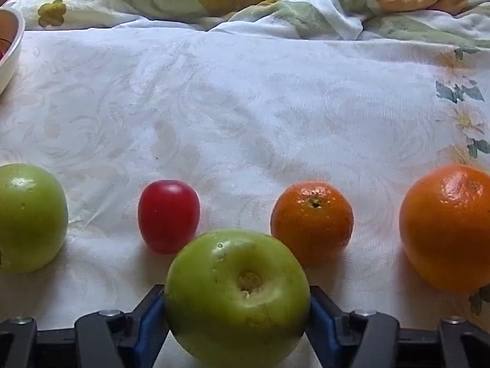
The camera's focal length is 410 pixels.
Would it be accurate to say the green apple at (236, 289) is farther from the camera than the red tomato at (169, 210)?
No
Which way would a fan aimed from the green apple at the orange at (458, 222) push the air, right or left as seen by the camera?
Right
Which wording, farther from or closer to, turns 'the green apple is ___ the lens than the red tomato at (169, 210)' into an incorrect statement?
Farther from
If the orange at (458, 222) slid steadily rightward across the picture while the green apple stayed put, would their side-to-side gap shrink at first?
No
